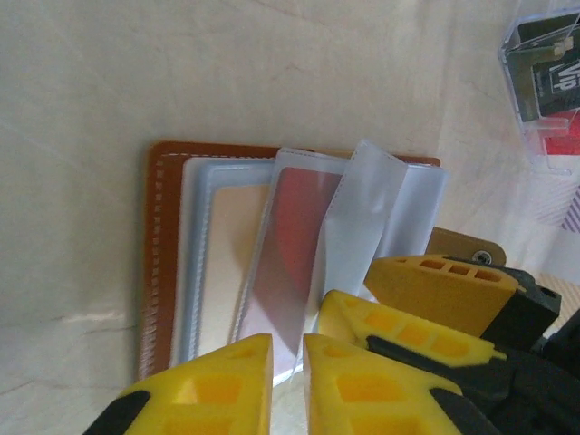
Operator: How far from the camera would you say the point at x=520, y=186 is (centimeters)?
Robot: about 34.2 centimeters
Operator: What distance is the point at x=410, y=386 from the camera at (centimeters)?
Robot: about 6.4 centimeters
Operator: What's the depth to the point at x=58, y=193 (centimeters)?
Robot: about 7.9 centimeters
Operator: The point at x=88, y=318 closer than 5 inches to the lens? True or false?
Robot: true
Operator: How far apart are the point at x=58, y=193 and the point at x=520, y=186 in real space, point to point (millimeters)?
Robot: about 385 millimeters
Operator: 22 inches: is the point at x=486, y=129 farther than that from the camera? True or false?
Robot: false
